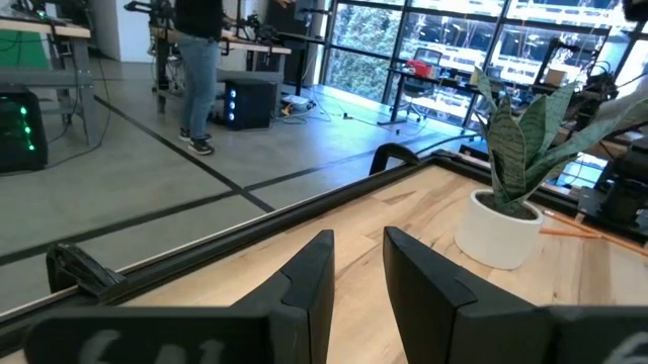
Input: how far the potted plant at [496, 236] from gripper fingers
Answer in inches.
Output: approx. 15.0 in
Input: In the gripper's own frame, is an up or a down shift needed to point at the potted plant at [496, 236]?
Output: down
